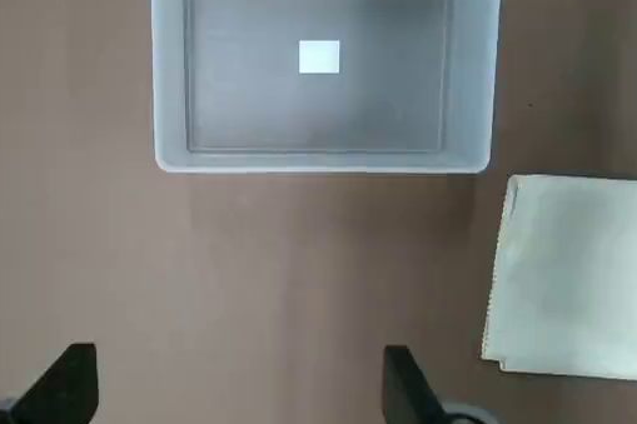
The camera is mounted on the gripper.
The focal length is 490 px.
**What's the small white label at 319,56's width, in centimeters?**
About 4.6 centimeters, judging by the image.

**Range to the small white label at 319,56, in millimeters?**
The camera is 555 millimeters from the small white label at 319,56.

